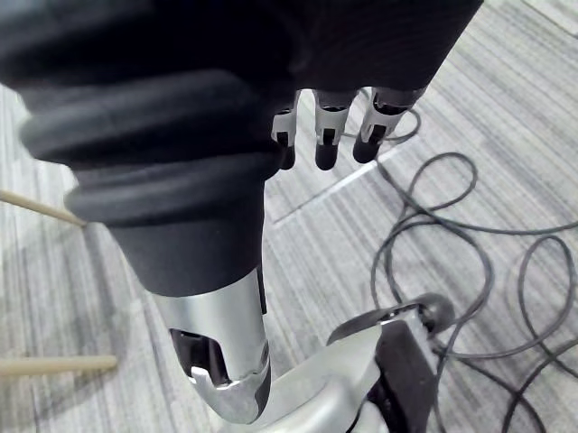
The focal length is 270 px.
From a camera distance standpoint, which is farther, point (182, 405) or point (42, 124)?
point (182, 405)

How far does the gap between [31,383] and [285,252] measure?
2.174 feet

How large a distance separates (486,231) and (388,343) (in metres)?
0.362

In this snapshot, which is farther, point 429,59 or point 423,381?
point 423,381

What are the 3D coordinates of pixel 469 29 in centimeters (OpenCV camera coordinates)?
(37.2, -39.1, 53.7)

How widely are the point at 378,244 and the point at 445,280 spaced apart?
0.364 ft

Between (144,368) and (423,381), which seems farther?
(144,368)

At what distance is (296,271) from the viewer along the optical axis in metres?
0.500

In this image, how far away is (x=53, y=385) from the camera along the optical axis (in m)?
0.588

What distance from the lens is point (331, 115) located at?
152mm

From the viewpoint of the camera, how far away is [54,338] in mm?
637

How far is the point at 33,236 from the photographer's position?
2.571ft

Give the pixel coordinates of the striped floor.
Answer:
[506,109]

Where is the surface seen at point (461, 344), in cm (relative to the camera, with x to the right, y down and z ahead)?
(25.5, 16.7, 38.7)

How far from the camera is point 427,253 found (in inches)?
17.25

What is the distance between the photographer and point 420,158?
494 mm

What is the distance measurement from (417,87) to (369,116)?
4.8cm

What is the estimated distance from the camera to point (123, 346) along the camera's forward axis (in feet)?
1.861
